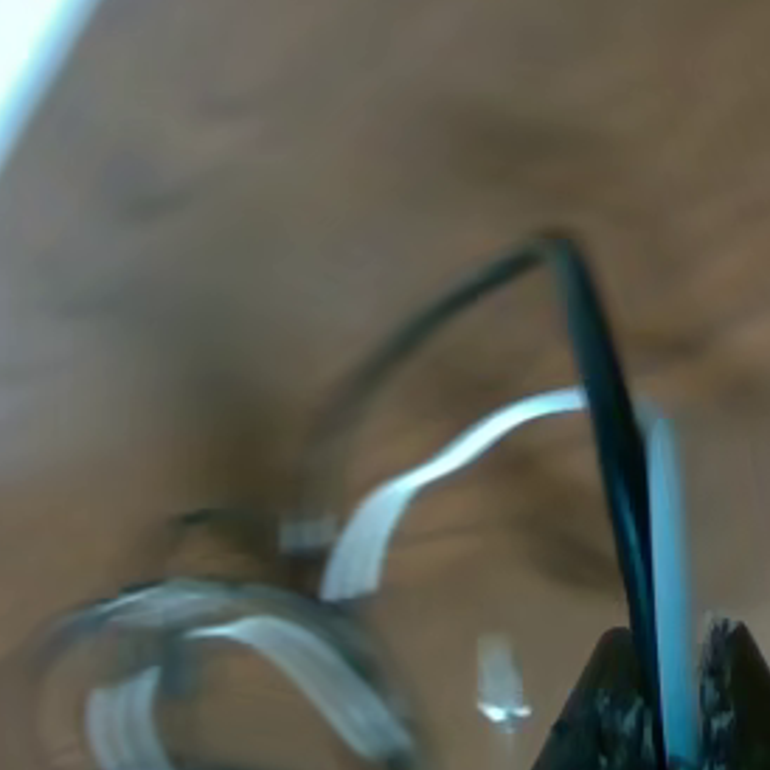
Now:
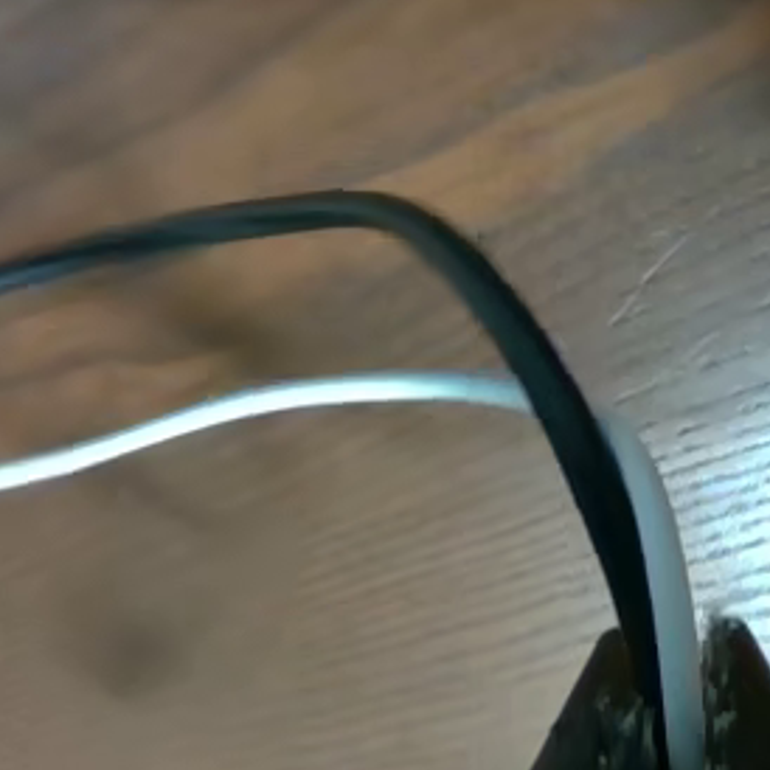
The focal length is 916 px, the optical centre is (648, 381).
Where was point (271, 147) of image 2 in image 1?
[705, 297]
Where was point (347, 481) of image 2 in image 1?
[737, 508]
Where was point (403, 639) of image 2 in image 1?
[769, 626]
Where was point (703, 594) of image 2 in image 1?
out of view
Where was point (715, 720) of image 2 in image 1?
on the gripper
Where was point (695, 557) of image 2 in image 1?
out of view
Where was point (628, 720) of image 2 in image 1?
on the gripper
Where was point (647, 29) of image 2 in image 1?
out of view
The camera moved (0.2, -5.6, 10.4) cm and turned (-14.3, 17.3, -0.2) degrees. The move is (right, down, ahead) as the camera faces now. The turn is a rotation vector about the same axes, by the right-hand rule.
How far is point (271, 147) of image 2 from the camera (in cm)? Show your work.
Match in image 1: (705, 297)
Lens distortion: small
With the camera's turn undone = (705, 297) rotated by (14.3, -17.3, 0.2) degrees = (418, 48)
Disparity in x = 418 - 271 = 147 px
Pixels from centre = 418 - 648 = -230 px
Depth = (focal length * move right - pixels from centre * move ahead) / disparity = (916 * 0.2 - (-230) * 10.4) / 147 = (183.2 - (-2392)) / 147 = 2575.2 / 147 = 17.5 cm
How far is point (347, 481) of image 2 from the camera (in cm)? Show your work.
Match in image 1: (737, 508)
Lens distortion: small
With the camera's turn undone = (737, 508) rotated by (14.3, -17.3, 0.2) degrees = (456, 276)
Disparity in y = 276 - 481 = -205 px
Pixels from centre = 276 - 381 = -105 px
Depth = (focal length * move down - pixels from centre * move ahead) / disparity = (916 * (-5.6) - (-105) * 10.4) / (-205) = (-5129.6 - (-1092)) / (-205) = -4037.6 / (-205) = 19.7 cm
